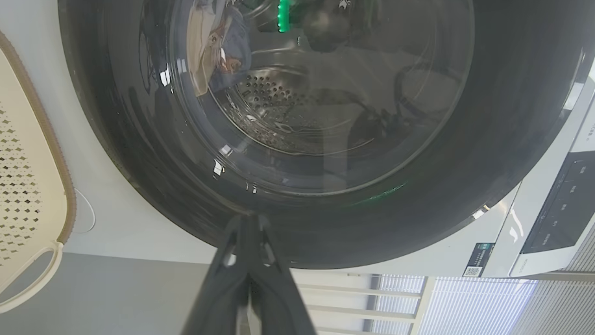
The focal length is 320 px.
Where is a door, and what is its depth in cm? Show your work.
Location: (524, 136)
Edge pixels: (81, 104), (562, 104)
Apparent span = 562 − 81 = 481 px
Physical span ≈ 44.1 cm
Distance from the camera = focal length × physical span / apparent span = 320 × 44.1 / 481 = 29.3 cm
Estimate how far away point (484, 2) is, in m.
0.257
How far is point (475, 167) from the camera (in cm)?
30.4
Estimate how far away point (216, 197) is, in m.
0.374
